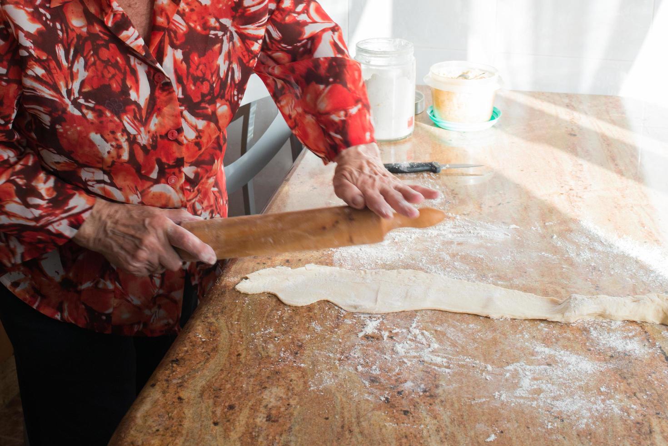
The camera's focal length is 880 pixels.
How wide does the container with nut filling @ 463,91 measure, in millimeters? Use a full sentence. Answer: Side to side, the width of the container with nut filling @ 463,91 is about 120 mm.
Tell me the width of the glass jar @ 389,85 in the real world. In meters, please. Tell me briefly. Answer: In reality, the glass jar @ 389,85 is 0.080 m wide.
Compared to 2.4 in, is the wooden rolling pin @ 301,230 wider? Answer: No
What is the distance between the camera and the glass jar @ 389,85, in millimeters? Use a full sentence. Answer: The range from the camera to the glass jar @ 389,85 is 1437 mm.
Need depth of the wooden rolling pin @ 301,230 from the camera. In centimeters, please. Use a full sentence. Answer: The wooden rolling pin @ 301,230 is at a depth of 107.0 cm.
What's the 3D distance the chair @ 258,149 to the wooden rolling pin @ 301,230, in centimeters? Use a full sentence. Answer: The direct distance between the chair @ 258,149 and the wooden rolling pin @ 301,230 works out to 52.0 cm.
